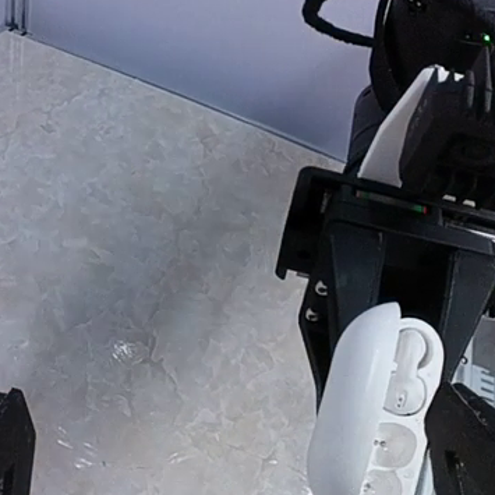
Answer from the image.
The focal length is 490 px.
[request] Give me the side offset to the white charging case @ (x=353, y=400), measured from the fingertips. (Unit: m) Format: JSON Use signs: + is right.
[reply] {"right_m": 0.033}
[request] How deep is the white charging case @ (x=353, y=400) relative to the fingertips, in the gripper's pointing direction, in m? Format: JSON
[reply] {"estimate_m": 0.015}
